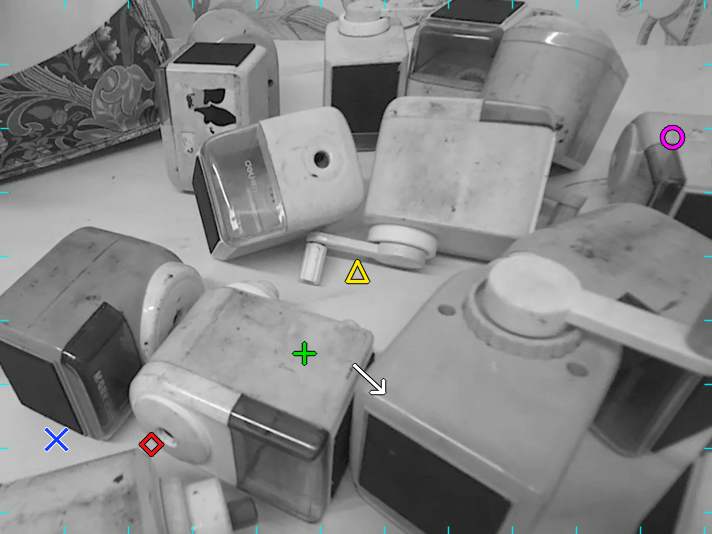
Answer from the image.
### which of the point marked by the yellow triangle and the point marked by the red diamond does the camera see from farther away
The point marked by the yellow triangle.

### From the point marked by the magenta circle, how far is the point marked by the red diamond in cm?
29.0 cm.

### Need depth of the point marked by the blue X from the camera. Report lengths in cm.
20.9 cm.

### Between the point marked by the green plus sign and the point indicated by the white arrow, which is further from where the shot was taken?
The point marked by the green plus sign.

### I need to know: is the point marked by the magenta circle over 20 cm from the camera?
Yes.

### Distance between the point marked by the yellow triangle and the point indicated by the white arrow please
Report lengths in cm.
14.3 cm.

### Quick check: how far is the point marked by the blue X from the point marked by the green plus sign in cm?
12.0 cm.

